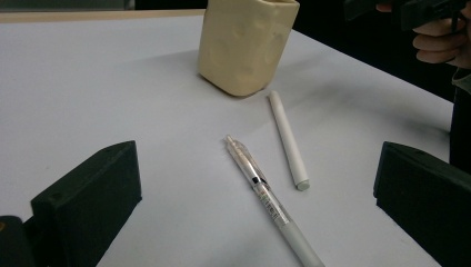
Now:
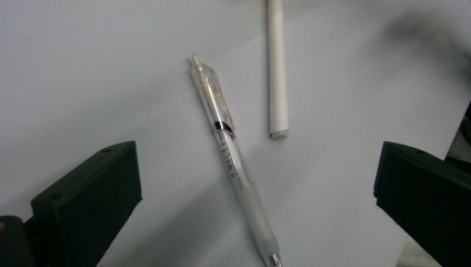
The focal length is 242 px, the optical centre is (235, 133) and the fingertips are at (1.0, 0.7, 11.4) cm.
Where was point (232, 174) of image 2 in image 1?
[274, 215]
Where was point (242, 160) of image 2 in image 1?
[280, 204]
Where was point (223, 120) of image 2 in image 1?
[259, 176]
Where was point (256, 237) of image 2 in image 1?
[304, 263]
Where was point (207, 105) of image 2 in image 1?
[243, 168]
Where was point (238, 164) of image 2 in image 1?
[277, 207]
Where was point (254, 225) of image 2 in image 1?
[301, 252]
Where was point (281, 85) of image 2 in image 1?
[295, 149]
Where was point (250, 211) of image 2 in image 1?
[294, 242]
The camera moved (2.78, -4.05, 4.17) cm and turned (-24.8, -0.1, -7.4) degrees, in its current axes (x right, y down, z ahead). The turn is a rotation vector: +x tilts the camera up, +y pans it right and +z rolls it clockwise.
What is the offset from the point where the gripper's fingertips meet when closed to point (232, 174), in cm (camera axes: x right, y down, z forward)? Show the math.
In image 1: (274, 215)
Lens distortion: small
Without the rotation = (274, 215) rotated by (24.8, 0.1, 7.4) degrees = (269, 112)
Shift in y = 112 - 174 = -62 px
Pixels from centre = 112 - 133 = -21 px
Depth = (focal length · move down - pixels from centre · move ahead) / shift = (242 · (-4.05) - (-21) · 4.17) / (-62) = (-980.1 - (-87.57)) / (-62) = -892.53 / (-62) = 14.4 cm
Right of the camera = (x - centre x) · depth / focal length = (232 - 235) · 14.4 / 242 = -0.2 cm
Down from the camera = (y - centre y) · depth / focal length = (174 - 133) · 14.4 / 242 = 2.4 cm
Offset = (right, down, depth) - fingertips = (-0.2, 2.4, 14.4) - (1.0, 0.7, 11.4) = (-1.2, 1.7, 3.0) cm
Between the fingers? no
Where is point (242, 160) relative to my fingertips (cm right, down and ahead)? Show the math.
In image 1: (280, 204)
Lens distortion: small
Without the rotation = (280, 204) rotated by (24.8, 0.1, 7.4) degrees = (276, 102)
Shift in y = 102 - 160 = -58 px
Pixels from centre = 102 - 133 = -31 px
Depth = (focal length · move down - pixels from centre · move ahead) / shift = (242 · (-4.05) - (-31) · 4.17) / (-58) = (-980.1 - (-129.27)) / (-58) = -850.83 / (-58) = 14.7 cm
Right of the camera = (x - centre x) · depth / focal length = (242 - 235) · 14.7 / 242 = 0.4 cm
Down from the camera = (y - centre y) · depth / focal length = (160 - 133) · 14.7 / 242 = 1.6 cm
Offset = (right, down, depth) - fingertips = (0.4, 1.6, 14.7) - (1.0, 0.7, 11.4) = (-0.6, 0.9, 3.3) cm
Between the fingers? no
